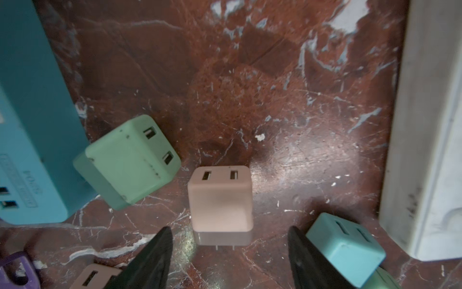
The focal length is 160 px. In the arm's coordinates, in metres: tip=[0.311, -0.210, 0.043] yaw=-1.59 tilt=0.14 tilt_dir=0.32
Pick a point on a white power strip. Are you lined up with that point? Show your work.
White power strip: pixel (421, 204)
Going straight down, the gripper lands at: (229, 221)
Gap right in the image ≈ 0.110 m
Gap up in the image ≈ 0.017 m
Image right, in the arm's axes = (cos(yaw), sin(yaw)) = (cos(-1.59), sin(-1.59)) = (-0.019, -1.000)
Image up, in the arm's axes = (-sin(yaw), cos(yaw)) = (1.000, -0.019)
Move = gap right × image right + gap up × image up = 0.110 × (-0.019, -1.000) + 0.017 × (1.000, -0.019) = (0.015, -0.110) m
Goal = tip + move = (0.311, -0.210) + (0.015, -0.110) = (0.326, -0.320) m
Length of the move = √(0.015² + (-0.110)²) = 0.111 m
Lined up (within 0.02 m)? 0.111 ≥ 0.02, so no
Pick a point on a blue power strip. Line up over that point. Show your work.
Blue power strip: pixel (45, 191)
Going straight down, the gripper lands at: (229, 221)
Gap right in the image ≈ -0.108 m
Gap up in the image ≈ 0.023 m
Image right, in the arm's axes = (cos(yaw), sin(yaw)) = (cos(-1.59), sin(-1.59)) = (-0.019, -1.000)
Image up, in the arm's axes = (-sin(yaw), cos(yaw)) = (1.000, -0.019)
Move = gap right × image right + gap up × image up = -0.108 × (-0.019, -1.000) + 0.023 × (1.000, -0.019) = (0.025, 0.108) m
Goal = tip + move = (0.311, -0.210) + (0.025, 0.108) = (0.336, -0.102) m
Length of the move = √(0.025² + 0.108²) = 0.111 m
Already lined up (within 0.02 m)? 0.111 ≥ 0.02, so no
